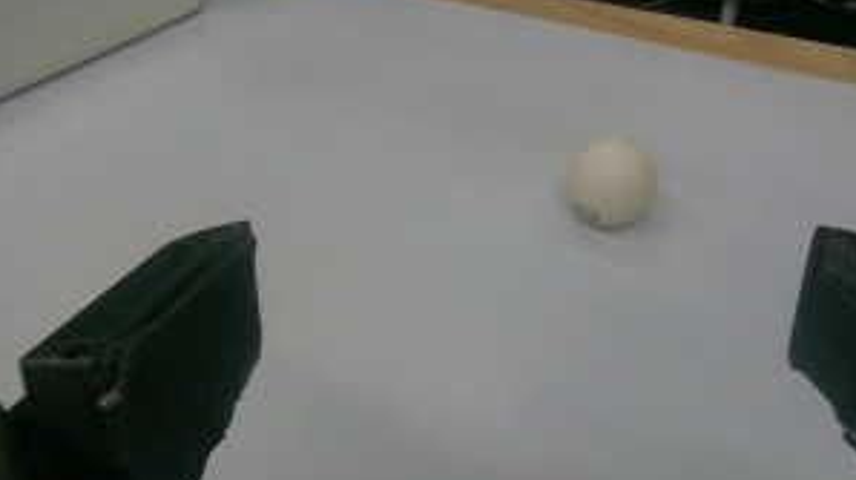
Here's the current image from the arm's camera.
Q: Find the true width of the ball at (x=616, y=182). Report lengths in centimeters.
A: I'd estimate 4 centimeters.
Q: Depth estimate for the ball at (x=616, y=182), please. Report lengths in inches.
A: It's roughly 11 inches from the lens.
